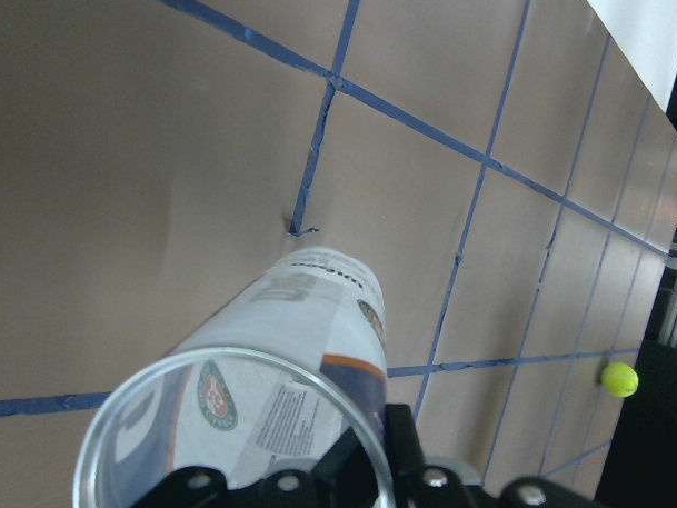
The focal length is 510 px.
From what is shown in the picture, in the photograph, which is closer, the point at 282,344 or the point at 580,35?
the point at 282,344

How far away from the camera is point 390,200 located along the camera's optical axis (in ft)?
1.508

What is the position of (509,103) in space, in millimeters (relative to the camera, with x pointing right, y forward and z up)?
(187, 561, 164)

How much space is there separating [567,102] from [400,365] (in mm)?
404

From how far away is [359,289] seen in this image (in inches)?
8.71

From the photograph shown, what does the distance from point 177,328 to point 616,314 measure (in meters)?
0.980

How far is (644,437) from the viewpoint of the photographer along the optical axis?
1.373 metres

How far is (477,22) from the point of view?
0.484 meters

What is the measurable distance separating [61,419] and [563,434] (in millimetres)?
951

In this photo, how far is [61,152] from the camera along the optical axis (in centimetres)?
26.5

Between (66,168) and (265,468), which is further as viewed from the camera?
(66,168)

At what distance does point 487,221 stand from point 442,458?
307mm

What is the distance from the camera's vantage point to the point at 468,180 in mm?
540

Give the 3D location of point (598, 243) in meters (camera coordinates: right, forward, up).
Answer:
(0.441, 0.872, 0.017)

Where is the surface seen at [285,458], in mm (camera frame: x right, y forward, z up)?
(-20, 189, -75)

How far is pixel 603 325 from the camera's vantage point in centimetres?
100.3

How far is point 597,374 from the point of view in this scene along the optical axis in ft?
3.469

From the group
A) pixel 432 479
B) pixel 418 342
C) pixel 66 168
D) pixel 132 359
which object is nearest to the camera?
pixel 432 479

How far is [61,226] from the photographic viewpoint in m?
0.274

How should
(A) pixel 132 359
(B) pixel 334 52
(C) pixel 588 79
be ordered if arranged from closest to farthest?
(A) pixel 132 359, (B) pixel 334 52, (C) pixel 588 79

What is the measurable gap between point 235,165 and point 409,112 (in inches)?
7.19

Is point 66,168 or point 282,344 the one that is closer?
point 282,344

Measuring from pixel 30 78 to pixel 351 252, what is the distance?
0.871ft
